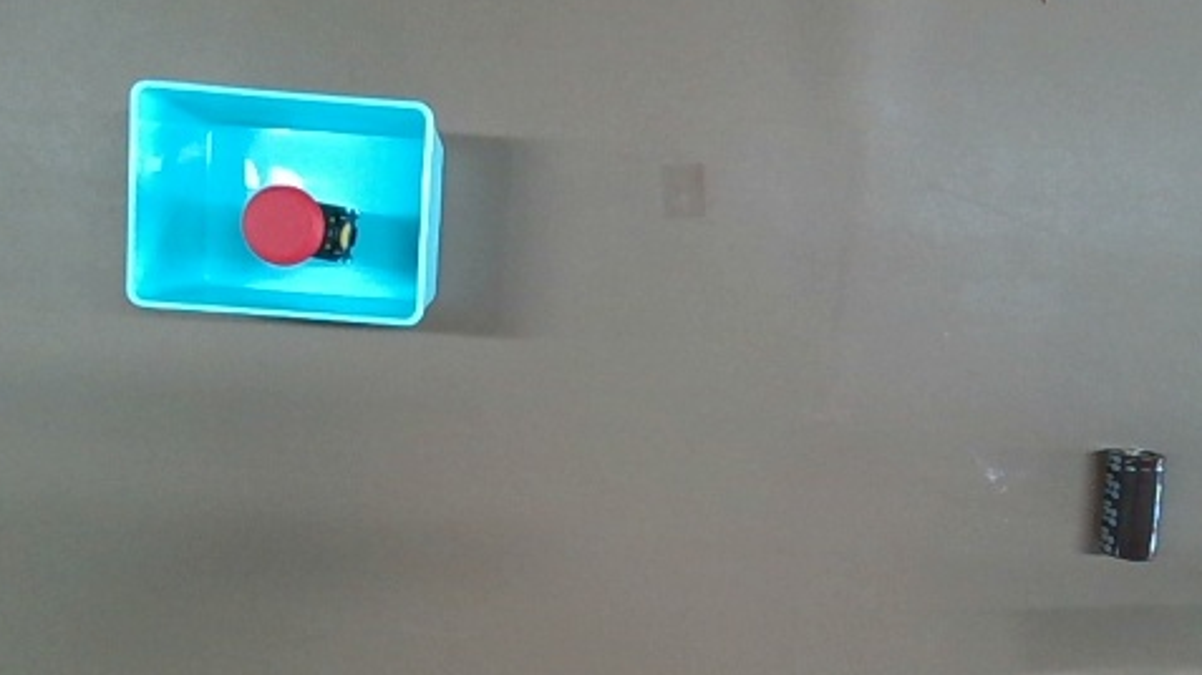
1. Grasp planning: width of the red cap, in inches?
Around 1.5 in.
